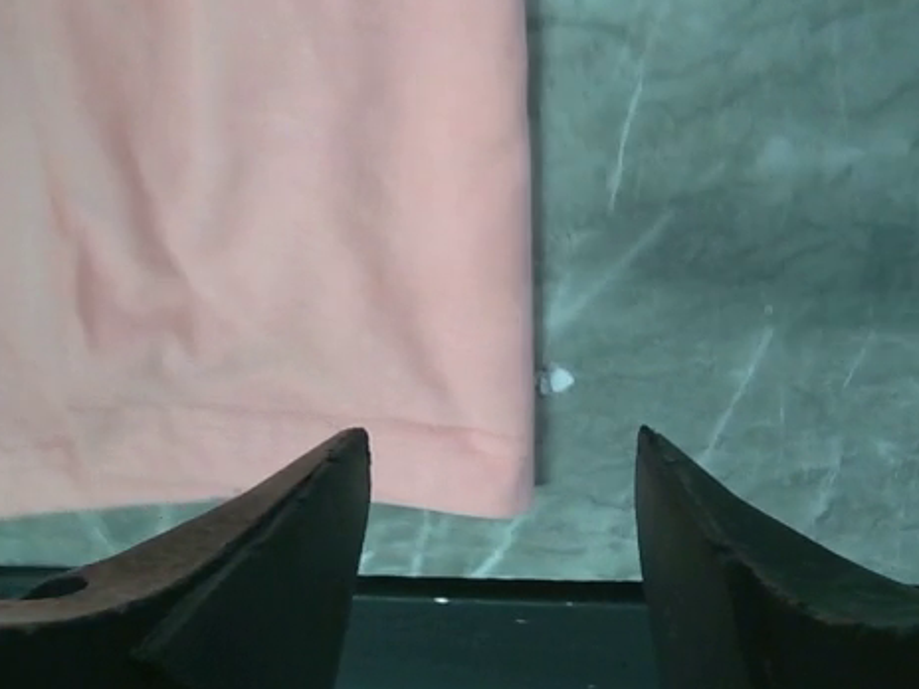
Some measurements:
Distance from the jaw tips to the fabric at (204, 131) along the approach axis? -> about 88 mm
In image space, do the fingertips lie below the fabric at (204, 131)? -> yes
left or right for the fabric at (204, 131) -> left
